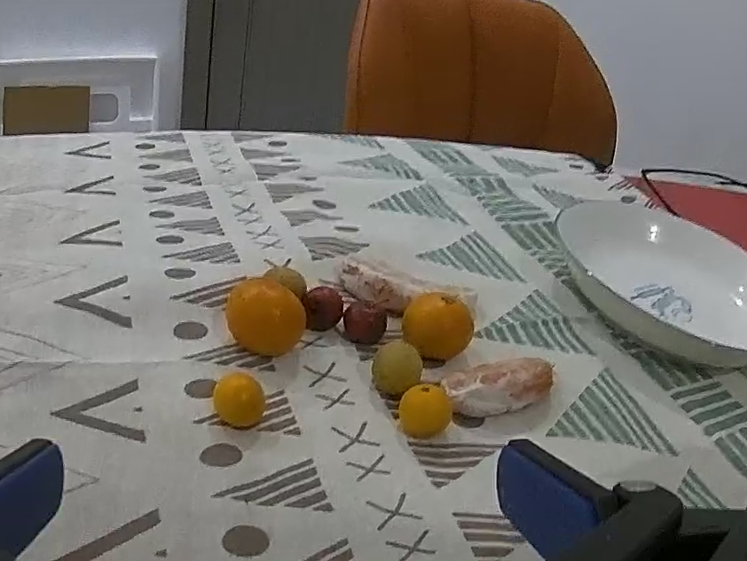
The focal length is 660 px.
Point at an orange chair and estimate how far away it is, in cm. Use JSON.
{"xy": [477, 69], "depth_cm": 92.9}
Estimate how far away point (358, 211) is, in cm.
50.0
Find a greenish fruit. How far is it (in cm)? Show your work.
Position in the image: (397, 367)
Edges: (373, 386), (416, 351)
Size in the image = sqrt((416 - 373)**2 + (386 - 351)**2) = 55 px
True size ~ 2.7 cm
Depth = focal length * true size / size in the image = 660 * 2.7 / 55 = 32.4 cm
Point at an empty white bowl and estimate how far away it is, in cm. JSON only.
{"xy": [681, 293], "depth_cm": 44.2}
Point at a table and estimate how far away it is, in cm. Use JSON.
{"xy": [6, 300], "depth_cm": 35.3}
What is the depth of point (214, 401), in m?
0.29
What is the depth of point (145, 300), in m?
0.36
